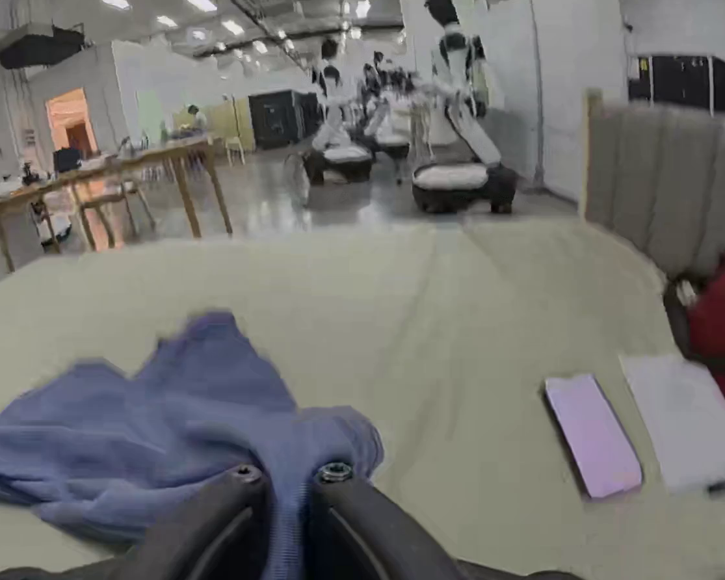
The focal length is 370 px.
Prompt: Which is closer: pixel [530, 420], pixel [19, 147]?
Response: Pixel [530, 420].

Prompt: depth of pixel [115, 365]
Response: Approx. 49 cm.

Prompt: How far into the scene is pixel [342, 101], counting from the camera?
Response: Approx. 337 cm.

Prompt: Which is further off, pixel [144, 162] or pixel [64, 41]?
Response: Pixel [64, 41].

